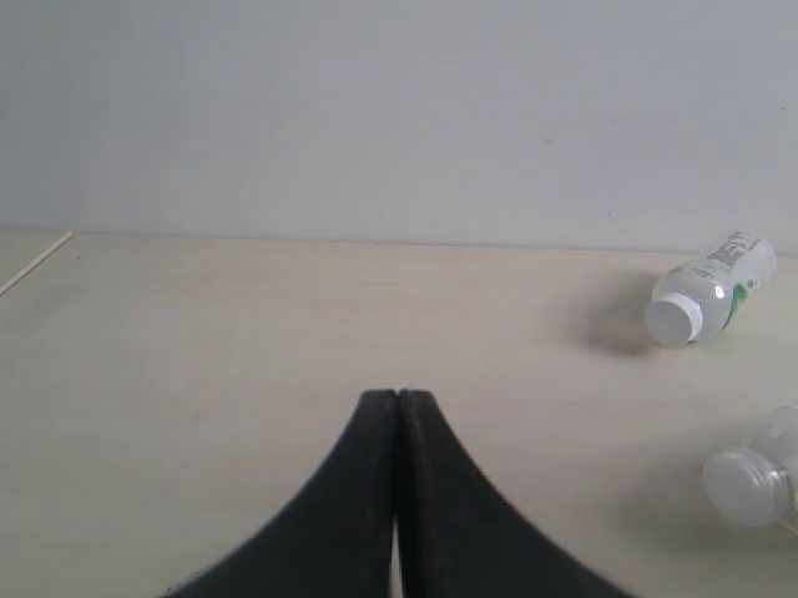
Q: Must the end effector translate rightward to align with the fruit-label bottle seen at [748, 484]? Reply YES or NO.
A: YES.
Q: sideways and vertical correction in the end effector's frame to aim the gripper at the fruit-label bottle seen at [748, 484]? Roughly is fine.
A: In the tool frame, pointing the fingers straight at the fruit-label bottle seen at [748, 484] calls for a shift of 0.18 m right and 0.15 m down.
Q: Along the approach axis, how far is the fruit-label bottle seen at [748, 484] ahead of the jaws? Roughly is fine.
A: Ignoring sideways offset, the fruit-label bottle seen at [748, 484] is ahead of the fingertips along the gripper's axis by 0.17 m.
